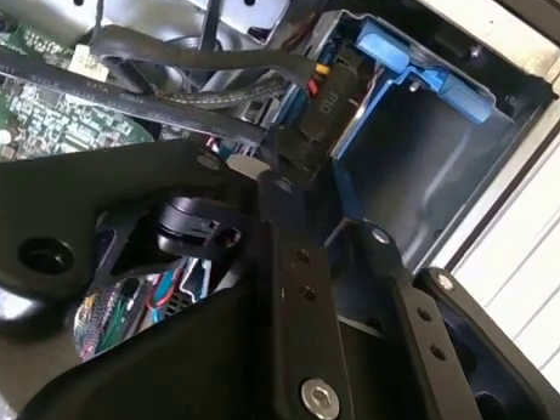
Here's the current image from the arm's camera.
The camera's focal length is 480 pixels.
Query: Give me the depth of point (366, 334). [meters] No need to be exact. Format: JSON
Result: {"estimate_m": 0.09}
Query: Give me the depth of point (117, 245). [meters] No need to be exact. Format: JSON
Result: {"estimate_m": 0.09}
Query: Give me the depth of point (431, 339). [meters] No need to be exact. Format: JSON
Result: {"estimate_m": 0.09}
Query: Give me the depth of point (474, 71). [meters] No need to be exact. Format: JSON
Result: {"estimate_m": 0.15}
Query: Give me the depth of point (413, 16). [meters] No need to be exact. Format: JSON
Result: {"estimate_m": 0.14}
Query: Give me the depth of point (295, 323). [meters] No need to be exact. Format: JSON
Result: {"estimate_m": 0.08}
